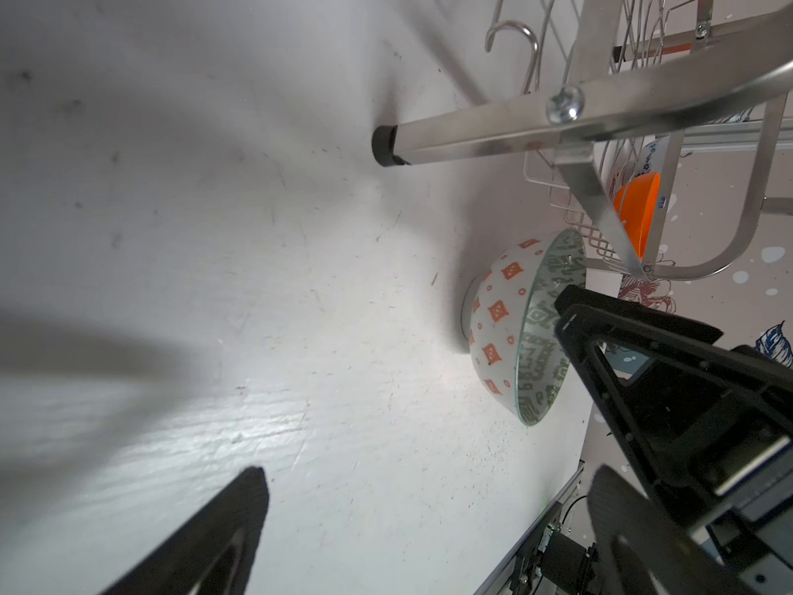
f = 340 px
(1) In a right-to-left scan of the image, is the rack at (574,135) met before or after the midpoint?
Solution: Before
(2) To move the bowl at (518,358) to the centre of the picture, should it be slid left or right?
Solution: Left
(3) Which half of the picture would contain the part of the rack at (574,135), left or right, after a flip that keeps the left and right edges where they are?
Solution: Right
